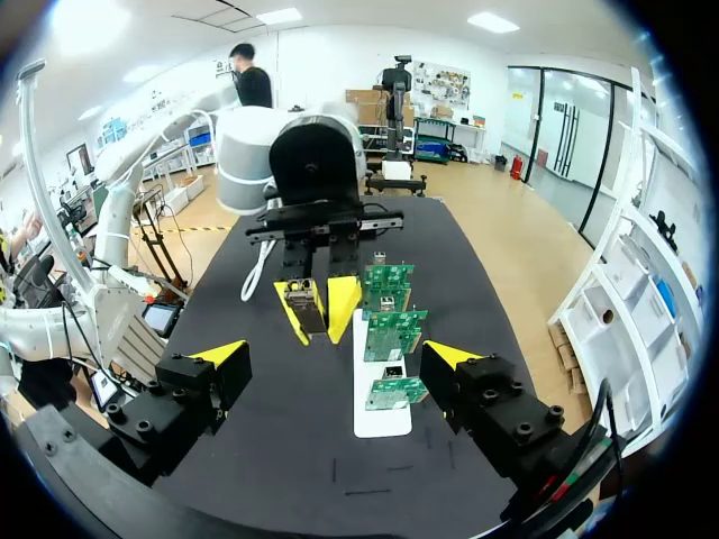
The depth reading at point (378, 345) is 0.288 m.
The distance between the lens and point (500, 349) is 0.340 m.
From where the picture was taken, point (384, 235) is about 0.611 m away.
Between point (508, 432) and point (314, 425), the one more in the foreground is point (508, 432).
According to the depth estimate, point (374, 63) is 2.782 m from the camera.
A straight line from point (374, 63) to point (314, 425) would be 4.265 m long.
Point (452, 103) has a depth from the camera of 3.150 m.
